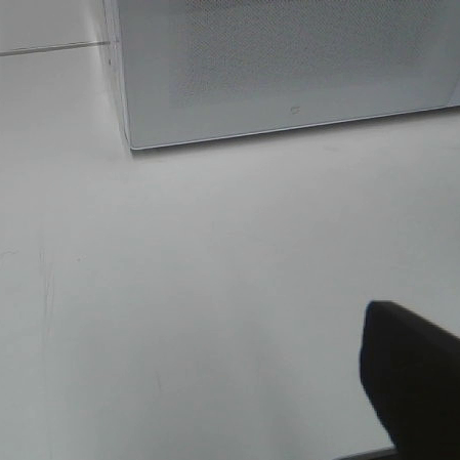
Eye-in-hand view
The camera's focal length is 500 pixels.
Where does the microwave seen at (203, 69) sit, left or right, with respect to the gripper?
Right.

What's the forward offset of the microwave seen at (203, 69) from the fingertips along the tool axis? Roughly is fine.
38 cm.

